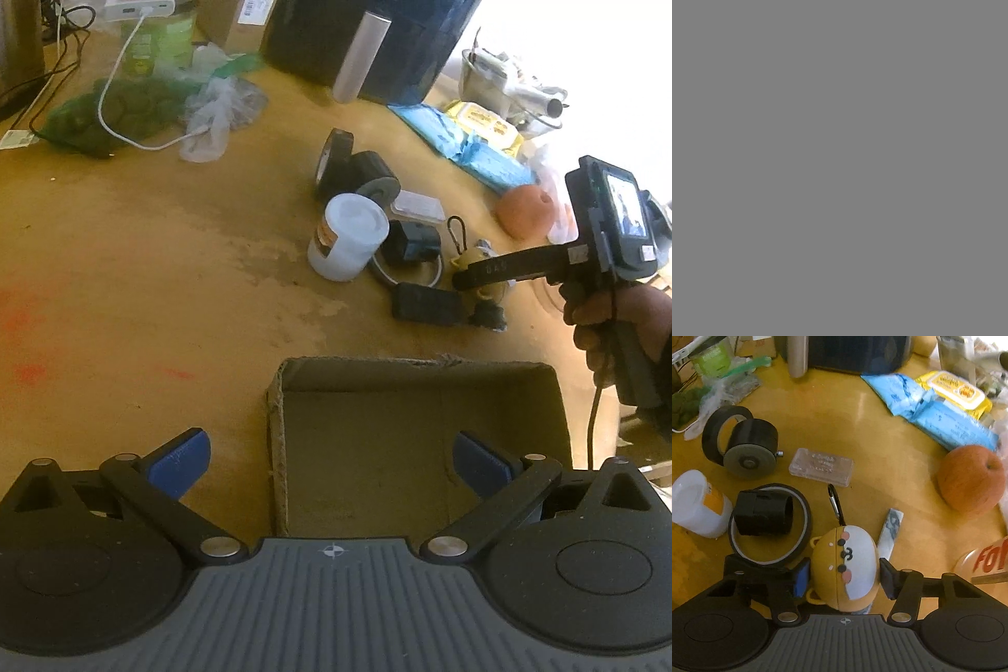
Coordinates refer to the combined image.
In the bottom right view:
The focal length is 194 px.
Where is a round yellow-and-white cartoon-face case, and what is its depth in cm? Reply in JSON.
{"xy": [847, 564], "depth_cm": 11.8}
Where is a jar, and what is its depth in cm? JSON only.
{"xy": [696, 504], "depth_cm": 13.0}
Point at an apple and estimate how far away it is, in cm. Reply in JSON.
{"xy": [970, 476], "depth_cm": 15.3}
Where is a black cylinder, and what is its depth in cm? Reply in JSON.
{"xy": [768, 514], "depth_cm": 15.1}
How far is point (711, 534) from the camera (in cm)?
16.7
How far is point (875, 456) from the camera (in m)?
0.220
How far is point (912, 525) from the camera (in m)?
0.192
